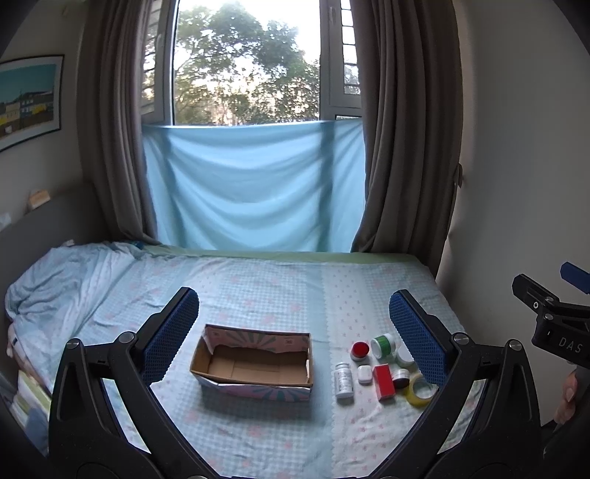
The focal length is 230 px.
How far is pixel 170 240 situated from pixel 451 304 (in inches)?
66.67

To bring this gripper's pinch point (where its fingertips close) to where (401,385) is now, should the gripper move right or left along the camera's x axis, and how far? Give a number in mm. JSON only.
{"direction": "right", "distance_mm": 286}

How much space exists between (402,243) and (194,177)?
1168 millimetres

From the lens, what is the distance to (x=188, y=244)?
1346mm

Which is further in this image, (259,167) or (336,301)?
(259,167)

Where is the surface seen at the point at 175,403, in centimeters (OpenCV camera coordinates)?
(-32.1, 47.8, 40.5)

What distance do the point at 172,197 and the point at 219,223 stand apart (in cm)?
33.7

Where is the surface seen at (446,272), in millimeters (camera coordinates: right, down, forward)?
(769, 238, 955)

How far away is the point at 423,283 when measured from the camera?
0.836m

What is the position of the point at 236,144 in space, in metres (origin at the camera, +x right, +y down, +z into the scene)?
(-0.296, -0.412, 1.075)

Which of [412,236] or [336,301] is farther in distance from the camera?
[412,236]

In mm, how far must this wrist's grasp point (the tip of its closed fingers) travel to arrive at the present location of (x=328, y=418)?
530

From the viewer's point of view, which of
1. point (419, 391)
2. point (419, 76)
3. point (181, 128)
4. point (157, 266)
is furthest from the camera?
point (181, 128)

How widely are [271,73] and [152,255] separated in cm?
111.5

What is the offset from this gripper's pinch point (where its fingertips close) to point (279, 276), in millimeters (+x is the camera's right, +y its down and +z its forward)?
(-64, 173, 787)

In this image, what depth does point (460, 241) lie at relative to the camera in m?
0.857

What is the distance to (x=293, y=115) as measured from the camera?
1037 millimetres

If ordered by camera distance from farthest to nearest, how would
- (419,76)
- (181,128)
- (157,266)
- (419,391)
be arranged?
(181,128)
(157,266)
(419,76)
(419,391)

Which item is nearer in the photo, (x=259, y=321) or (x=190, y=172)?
(x=259, y=321)

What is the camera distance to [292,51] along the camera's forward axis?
35.02 inches

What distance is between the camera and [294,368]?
0.552 metres

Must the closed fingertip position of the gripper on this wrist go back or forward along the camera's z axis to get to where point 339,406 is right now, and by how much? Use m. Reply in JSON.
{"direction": "forward", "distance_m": 0.306}

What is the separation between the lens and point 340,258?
102.1 centimetres

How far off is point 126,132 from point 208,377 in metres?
1.148

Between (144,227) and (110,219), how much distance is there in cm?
23.5

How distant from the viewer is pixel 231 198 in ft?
3.928

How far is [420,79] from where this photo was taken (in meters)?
0.683
